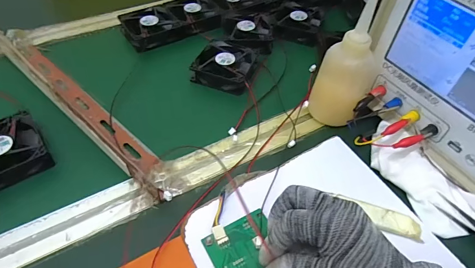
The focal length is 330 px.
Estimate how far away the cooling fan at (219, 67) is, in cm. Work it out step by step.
Edge pixels: (194, 59), (252, 76)
Physical size ~ 8.9 cm
Size in pixels = sqrt((252 - 194)**2 + (76 - 59)**2) = 60 px
Depth = focal length * physical size / size in pixels = 330 * 8.9 / 60 = 49.0 cm
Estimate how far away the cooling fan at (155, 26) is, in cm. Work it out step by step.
Edge pixels: (124, 37), (179, 20)
Physical size ~ 9.4 cm
Size in pixels = sqrt((179 - 124)**2 + (37 - 20)**2) = 58 px
Depth = focal length * physical size / size in pixels = 330 * 9.4 / 58 = 53.5 cm
